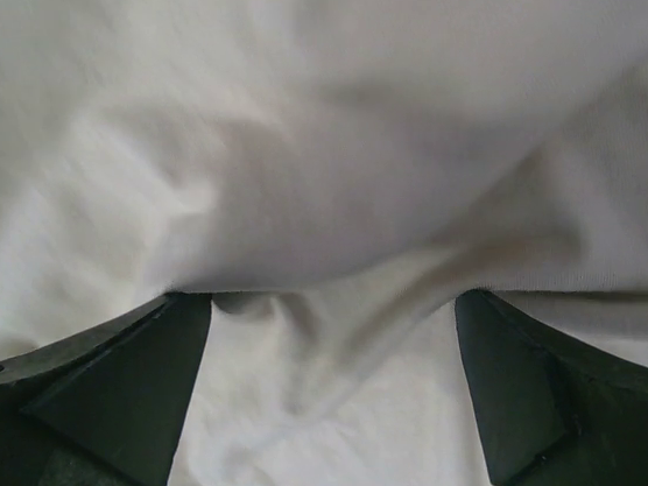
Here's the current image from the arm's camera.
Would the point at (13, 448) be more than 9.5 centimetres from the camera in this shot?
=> No
